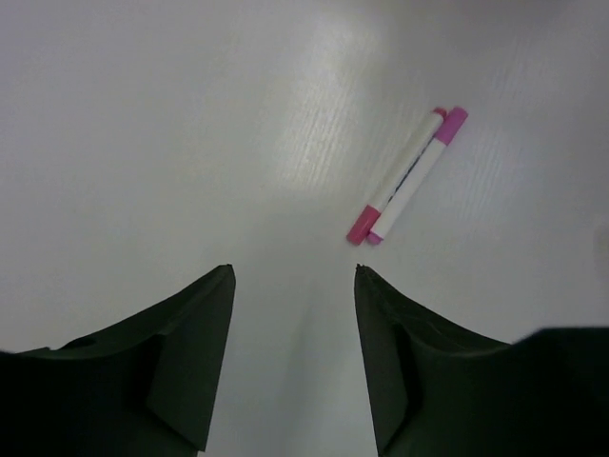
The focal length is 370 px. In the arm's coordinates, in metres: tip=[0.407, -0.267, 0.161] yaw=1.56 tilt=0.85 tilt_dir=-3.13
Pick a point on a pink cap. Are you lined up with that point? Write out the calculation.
Pink cap: pixel (458, 114)
Spot straight below the gripper: (304, 249)
Error right in the image ~ 0.117 m
Error up in the image ~ 0.101 m
Image right, in the arm's axes = (cos(yaw), sin(yaw)) = (cos(1.56), sin(1.56)) = (0.011, 1.000)
Image up, in the arm's axes = (-sin(yaw), cos(yaw)) = (-1.000, 0.011)
Move = error right * image right + error up * image up = 0.117 * (0.011, 1.000) + 0.101 * (-1.000, 0.011) = (-0.100, 0.118) m
Target = tip + move = (0.407, -0.267) + (-0.100, 0.118) = (0.307, -0.149) m
Distance to move = sqrt((-0.100)**2 + 0.118**2) = 0.155 m
Lined up (within 0.02 m)? 0.155 >= 0.02, so no
